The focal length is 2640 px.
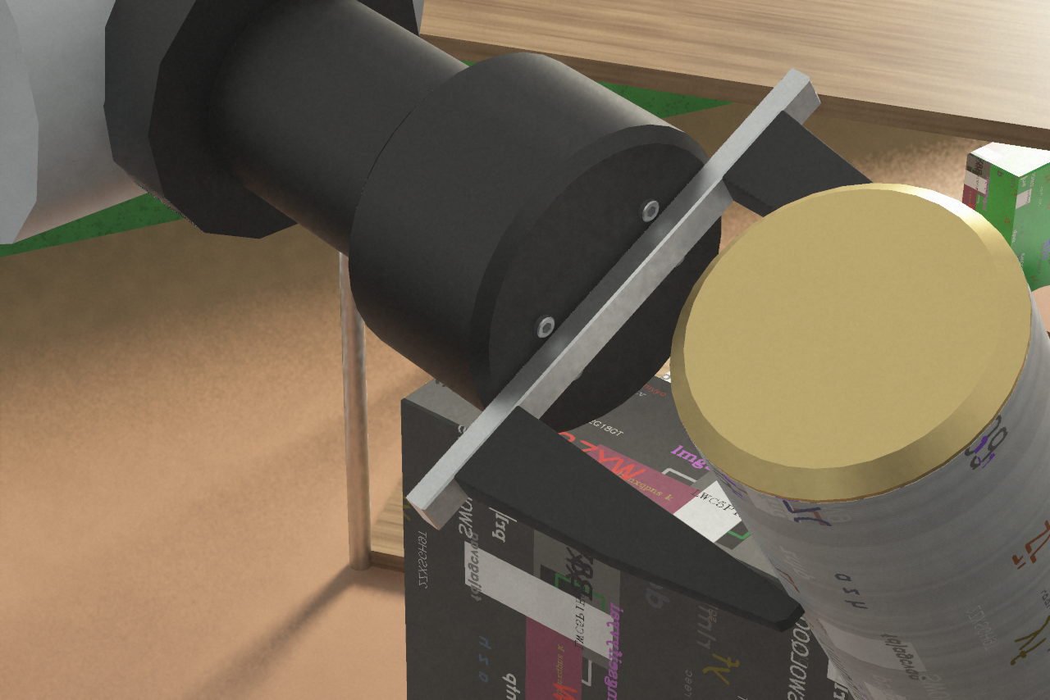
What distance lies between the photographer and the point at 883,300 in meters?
0.465

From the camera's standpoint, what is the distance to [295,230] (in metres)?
1.266

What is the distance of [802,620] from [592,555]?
0.206 metres

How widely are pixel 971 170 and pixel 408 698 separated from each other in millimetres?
415

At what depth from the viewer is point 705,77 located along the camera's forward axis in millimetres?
886

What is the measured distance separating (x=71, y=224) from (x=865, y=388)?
0.842m

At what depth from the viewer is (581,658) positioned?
79.7cm

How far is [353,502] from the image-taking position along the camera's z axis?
1.028 metres

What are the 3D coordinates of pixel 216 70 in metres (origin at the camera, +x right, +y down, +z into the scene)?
(-0.072, -0.065, 0.616)

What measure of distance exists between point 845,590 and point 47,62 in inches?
9.38

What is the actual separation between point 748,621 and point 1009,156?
0.459m

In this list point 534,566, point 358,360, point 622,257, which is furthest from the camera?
point 358,360

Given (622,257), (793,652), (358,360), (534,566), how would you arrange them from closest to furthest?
(622,257) → (793,652) → (534,566) → (358,360)

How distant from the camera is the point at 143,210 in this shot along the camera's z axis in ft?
4.142

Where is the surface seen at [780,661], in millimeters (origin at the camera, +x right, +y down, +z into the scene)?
(72, 88, 740)

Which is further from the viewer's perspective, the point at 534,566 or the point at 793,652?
the point at 534,566

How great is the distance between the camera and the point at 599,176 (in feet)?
1.794

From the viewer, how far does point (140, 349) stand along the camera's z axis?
1178 mm

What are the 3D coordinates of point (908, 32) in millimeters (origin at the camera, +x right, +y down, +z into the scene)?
(133, -110, 915)

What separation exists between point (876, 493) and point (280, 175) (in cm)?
20.1

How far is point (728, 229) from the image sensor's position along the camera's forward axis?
1.270 m

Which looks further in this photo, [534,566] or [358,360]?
[358,360]

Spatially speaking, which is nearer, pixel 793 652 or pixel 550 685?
pixel 793 652
